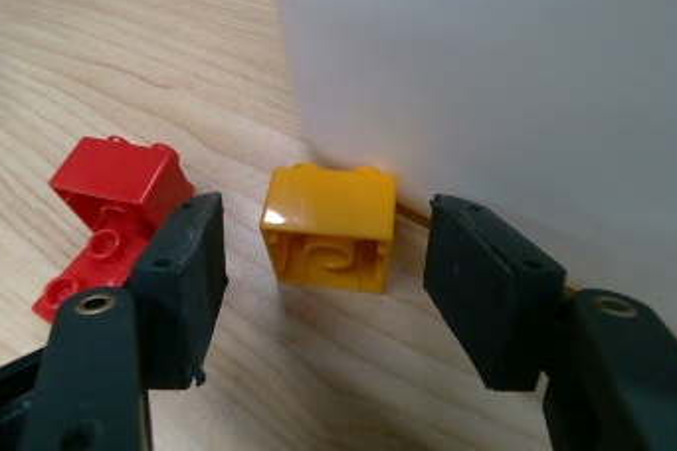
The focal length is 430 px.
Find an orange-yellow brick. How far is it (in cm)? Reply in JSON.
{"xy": [329, 230], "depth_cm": 10.3}
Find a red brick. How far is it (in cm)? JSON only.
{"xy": [115, 208], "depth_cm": 12.3}
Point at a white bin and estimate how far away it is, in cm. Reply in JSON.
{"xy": [517, 103], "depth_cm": 7.6}
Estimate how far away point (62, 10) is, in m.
0.23
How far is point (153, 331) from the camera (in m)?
0.07
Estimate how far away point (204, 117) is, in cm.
17.2
